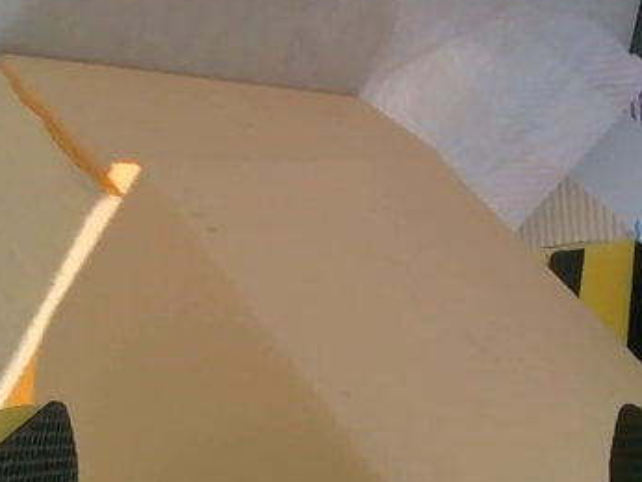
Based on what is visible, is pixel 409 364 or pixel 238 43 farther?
pixel 238 43

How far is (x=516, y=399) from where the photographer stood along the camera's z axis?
15.5 cm

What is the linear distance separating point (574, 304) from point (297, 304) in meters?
0.121

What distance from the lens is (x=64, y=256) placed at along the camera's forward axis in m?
0.136

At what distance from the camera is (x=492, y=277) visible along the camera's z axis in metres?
0.198

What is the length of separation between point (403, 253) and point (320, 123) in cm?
6.0

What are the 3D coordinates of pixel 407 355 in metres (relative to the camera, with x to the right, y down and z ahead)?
(0.017, 0.022, 0.142)

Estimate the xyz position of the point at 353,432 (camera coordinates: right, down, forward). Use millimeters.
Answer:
(5, 29, 116)

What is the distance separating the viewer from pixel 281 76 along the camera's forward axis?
0.222m

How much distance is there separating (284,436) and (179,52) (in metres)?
0.105

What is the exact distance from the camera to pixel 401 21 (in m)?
0.248

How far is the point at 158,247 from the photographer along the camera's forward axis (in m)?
0.130

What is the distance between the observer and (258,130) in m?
0.185

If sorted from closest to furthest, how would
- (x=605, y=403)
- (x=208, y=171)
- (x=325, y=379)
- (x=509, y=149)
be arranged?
(x=325, y=379)
(x=208, y=171)
(x=605, y=403)
(x=509, y=149)

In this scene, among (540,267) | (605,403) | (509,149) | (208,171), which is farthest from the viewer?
(509,149)

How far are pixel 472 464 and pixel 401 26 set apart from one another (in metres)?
0.167

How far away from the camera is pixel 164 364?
13.0cm

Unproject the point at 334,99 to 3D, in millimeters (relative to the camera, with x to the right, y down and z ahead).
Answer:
(5, -49, 250)

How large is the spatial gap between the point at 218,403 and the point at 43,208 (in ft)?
0.163

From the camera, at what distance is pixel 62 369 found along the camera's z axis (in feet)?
0.469

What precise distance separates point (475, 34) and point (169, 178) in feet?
0.662

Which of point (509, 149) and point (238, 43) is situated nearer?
point (238, 43)

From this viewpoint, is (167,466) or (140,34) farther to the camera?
(140,34)
